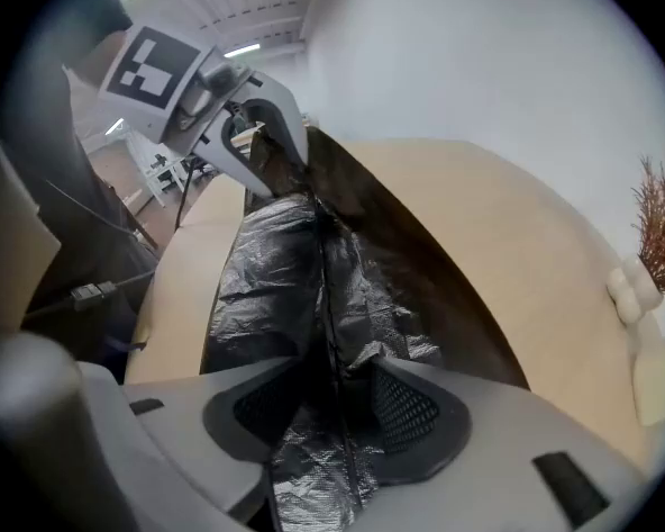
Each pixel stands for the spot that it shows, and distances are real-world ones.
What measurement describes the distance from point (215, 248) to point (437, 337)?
0.839 ft

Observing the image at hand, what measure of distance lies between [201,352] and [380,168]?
1.271 feet

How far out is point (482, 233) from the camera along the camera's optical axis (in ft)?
0.539

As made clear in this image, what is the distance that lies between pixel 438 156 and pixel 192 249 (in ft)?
1.835

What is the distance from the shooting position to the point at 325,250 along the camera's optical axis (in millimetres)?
142

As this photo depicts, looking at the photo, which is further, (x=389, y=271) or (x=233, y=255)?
(x=233, y=255)

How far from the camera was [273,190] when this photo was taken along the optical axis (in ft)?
0.537

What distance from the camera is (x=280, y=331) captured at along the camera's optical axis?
11.2 centimetres

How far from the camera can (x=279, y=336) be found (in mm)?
110

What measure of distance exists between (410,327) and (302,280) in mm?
86

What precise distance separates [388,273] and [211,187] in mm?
471

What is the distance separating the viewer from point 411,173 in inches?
11.05

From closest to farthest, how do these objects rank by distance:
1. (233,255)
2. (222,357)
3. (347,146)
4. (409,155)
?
1. (222,357)
2. (233,255)
3. (409,155)
4. (347,146)

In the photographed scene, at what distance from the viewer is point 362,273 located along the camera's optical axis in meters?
0.128

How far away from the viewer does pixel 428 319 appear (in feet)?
0.345

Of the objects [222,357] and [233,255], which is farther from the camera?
[233,255]

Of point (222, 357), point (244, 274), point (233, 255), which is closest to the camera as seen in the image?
point (222, 357)

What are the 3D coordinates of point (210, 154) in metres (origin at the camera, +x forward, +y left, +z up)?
(0.121, 0.112, 0.102)

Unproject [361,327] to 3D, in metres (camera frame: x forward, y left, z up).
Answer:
(0.108, -0.019, -0.041)

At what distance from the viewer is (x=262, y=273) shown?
137mm

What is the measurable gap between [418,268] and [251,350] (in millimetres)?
141

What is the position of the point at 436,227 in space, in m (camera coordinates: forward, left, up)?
(0.178, -0.123, 0.046)

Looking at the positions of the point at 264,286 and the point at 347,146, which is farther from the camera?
the point at 347,146
